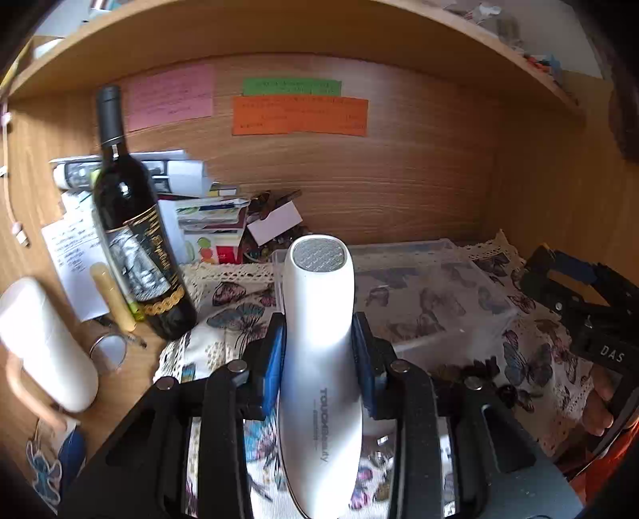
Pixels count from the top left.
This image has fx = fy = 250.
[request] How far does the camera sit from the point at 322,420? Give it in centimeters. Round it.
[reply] roughly 8 cm
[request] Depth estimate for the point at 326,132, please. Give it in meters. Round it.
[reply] roughly 0.34 m
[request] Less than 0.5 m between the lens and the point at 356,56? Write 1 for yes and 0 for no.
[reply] 1
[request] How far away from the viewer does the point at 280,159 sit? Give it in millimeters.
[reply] roughly 351 mm
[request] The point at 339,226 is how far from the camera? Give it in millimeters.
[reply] roughly 433 mm
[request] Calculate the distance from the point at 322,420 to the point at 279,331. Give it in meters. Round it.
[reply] roughly 0.04 m
